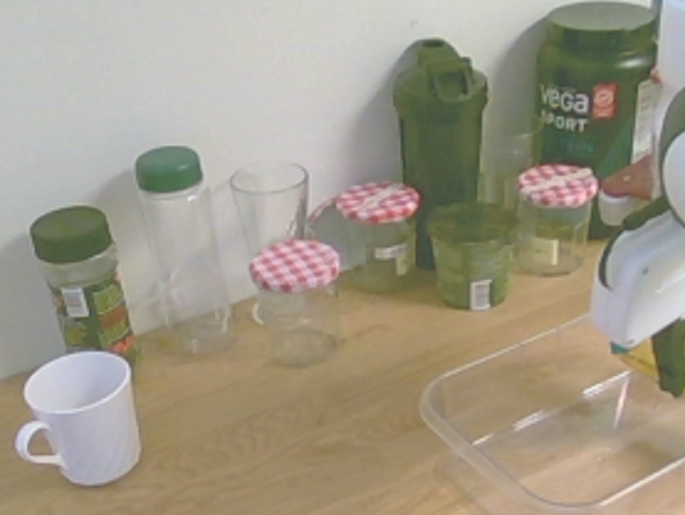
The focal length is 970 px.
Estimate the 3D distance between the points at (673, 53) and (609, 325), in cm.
17.6
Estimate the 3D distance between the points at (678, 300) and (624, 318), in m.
0.051
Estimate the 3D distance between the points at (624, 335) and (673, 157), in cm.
17.5
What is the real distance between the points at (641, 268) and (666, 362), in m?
0.145
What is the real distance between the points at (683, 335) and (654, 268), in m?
0.100
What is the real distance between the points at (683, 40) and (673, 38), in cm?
0.9
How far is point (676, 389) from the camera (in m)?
0.755
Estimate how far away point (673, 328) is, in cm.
69.9
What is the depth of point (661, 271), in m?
0.631
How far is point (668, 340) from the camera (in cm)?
71.6
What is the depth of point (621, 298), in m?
0.633
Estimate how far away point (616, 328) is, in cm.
64.9
